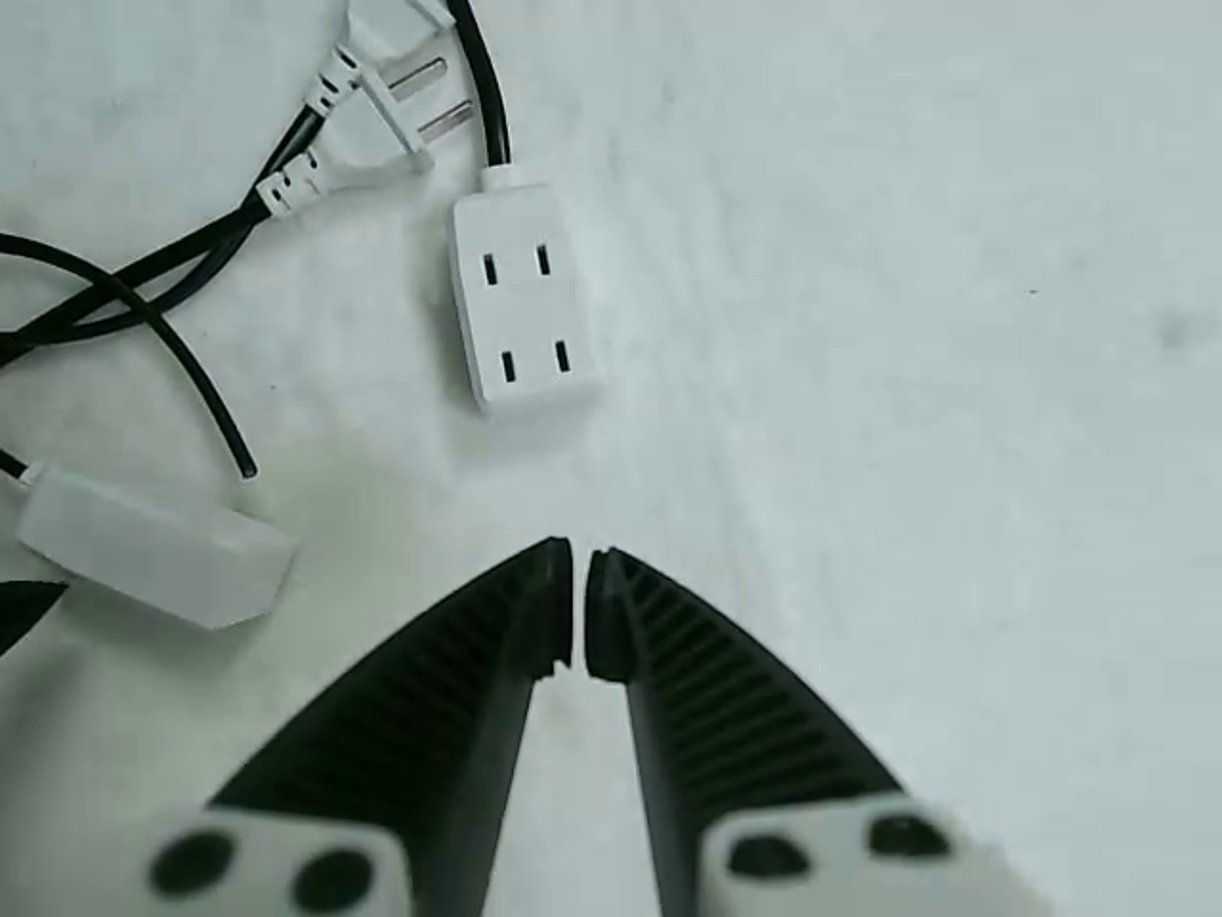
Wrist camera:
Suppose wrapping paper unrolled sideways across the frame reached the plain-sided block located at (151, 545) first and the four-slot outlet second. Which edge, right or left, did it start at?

Left.

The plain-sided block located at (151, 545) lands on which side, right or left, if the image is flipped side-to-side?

Right.

